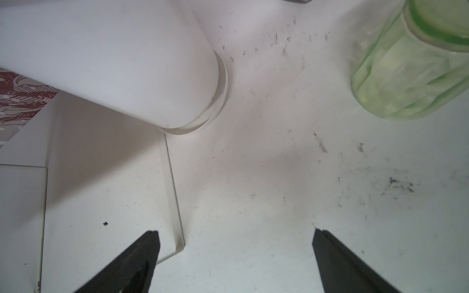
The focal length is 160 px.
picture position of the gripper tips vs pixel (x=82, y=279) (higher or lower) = higher
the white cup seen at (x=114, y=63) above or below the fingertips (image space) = above
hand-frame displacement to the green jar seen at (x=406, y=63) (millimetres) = 108 right, then 84 up, then 53 forward
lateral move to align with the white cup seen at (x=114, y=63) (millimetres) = 71 left
